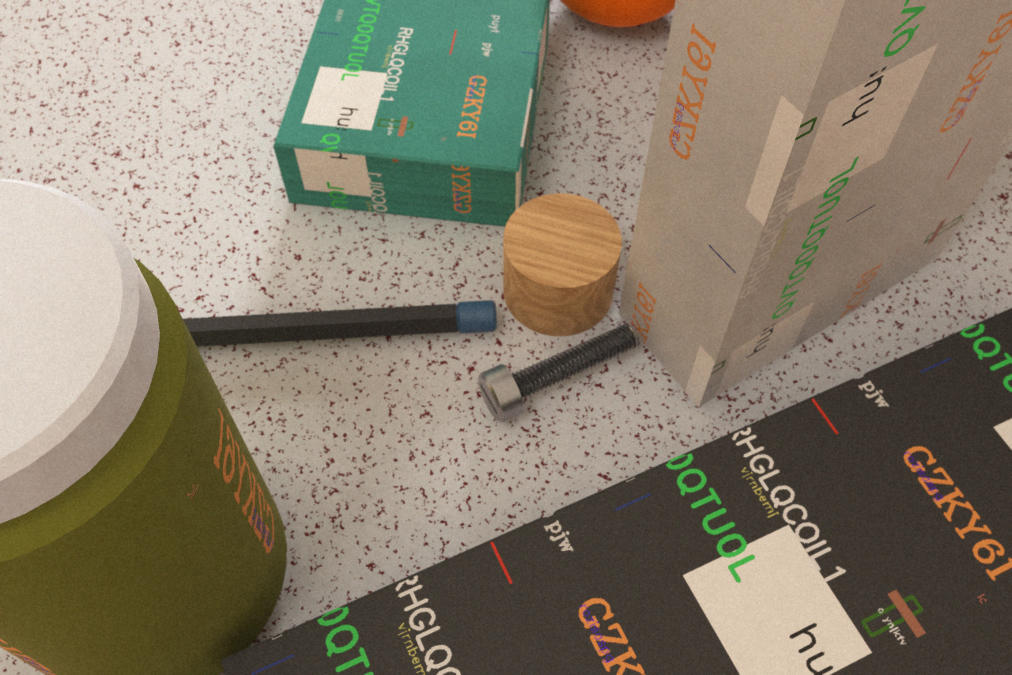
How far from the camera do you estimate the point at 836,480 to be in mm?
243

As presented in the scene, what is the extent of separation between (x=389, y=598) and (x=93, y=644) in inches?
2.49

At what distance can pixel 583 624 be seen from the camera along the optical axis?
0.735 feet

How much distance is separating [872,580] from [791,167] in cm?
10.0

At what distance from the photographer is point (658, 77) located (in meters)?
0.354

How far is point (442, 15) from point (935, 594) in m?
0.228

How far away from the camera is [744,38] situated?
0.618 ft

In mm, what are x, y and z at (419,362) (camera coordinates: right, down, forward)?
(-25, 7, 291)

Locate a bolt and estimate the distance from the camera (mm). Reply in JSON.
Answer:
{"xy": [549, 371], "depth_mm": 278}

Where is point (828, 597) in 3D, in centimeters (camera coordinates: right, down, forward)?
(7.4, 6.0, 22.7)

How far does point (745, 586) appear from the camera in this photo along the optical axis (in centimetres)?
22.9

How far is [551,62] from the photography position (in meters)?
0.358

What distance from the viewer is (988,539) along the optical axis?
0.771 ft

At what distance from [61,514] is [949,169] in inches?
8.66

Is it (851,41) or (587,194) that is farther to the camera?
(587,194)

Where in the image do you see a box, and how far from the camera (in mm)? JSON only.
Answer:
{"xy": [417, 107], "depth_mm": 307}

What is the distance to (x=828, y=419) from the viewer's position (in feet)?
0.826

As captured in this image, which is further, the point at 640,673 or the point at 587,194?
the point at 587,194

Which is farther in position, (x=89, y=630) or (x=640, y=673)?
(x=640, y=673)
